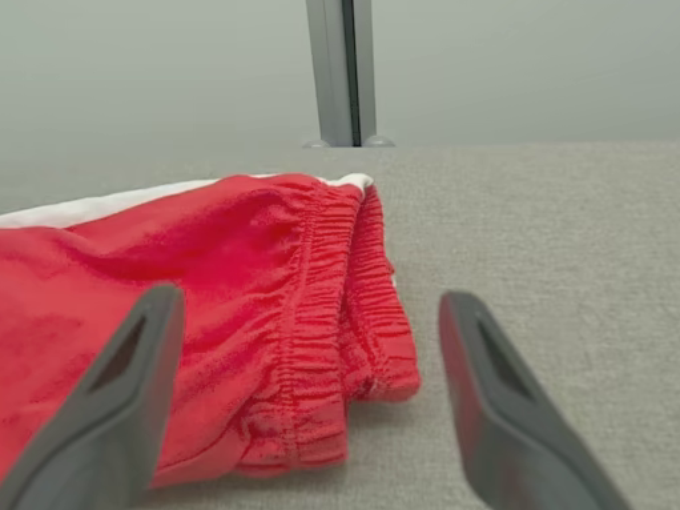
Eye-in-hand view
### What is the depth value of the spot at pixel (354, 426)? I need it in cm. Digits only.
21.3

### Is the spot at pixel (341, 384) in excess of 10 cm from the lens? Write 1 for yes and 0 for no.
1

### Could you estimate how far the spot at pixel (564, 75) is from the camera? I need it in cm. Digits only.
65.6

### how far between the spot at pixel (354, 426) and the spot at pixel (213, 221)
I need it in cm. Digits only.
9.2

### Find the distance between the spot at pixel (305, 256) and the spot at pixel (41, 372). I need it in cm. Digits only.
9.5

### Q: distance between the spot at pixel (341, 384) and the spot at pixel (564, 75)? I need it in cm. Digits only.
56.4

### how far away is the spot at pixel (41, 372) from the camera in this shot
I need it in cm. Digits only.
20.9

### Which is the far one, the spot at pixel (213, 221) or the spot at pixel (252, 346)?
spot at pixel (213, 221)

